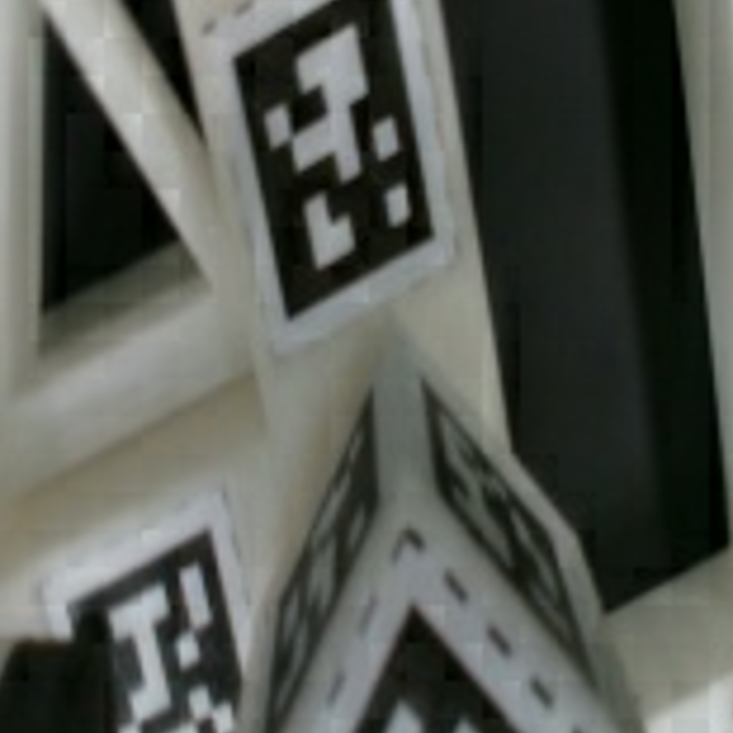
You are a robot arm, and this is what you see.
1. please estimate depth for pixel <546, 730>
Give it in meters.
0.067 meters
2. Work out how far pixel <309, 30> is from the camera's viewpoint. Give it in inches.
3.5 inches
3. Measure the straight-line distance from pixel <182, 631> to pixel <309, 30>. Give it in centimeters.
4.7 centimeters
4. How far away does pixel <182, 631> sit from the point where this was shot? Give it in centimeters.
10.0 centimeters
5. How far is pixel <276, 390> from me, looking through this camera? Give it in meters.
0.095 meters
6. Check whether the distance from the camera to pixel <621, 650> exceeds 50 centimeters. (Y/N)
N
